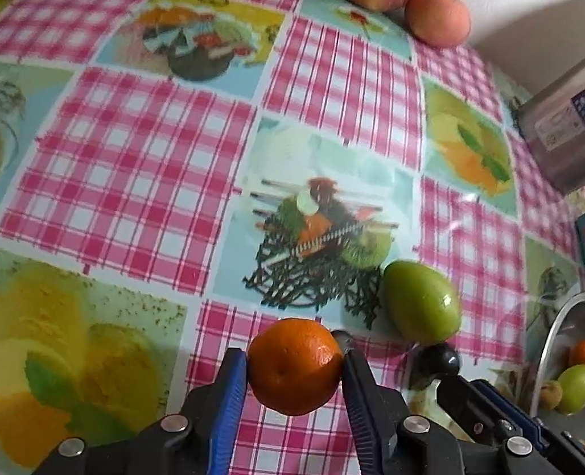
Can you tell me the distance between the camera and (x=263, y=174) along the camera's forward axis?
0.203 m

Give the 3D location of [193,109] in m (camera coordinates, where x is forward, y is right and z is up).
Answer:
(0.202, -0.061, 0.080)

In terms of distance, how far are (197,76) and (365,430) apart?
22.0 cm

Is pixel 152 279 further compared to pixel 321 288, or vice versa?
pixel 321 288

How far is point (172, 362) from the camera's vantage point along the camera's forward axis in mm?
154

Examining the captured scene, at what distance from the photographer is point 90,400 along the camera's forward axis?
13.4 cm

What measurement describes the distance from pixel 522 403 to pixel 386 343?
15.1 centimetres

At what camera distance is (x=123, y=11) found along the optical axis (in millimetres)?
210

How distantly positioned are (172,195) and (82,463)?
14.7 cm

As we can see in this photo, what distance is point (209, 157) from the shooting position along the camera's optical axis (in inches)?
7.67

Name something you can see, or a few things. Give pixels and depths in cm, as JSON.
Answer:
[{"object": "small orange", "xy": [296, 366], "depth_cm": 11.8}, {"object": "green fruit", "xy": [421, 302], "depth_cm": 17.3}, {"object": "checked tablecloth", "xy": [126, 161], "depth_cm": 17.8}]

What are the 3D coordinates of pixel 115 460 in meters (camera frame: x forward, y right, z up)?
(0.061, -0.041, -0.050)

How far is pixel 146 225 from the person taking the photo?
17.1 cm

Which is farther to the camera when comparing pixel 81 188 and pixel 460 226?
pixel 460 226

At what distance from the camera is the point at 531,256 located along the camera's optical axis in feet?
0.880

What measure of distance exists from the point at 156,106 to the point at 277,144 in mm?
80

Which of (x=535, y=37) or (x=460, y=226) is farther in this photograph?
(x=535, y=37)

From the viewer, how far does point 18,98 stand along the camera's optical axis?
16.5cm
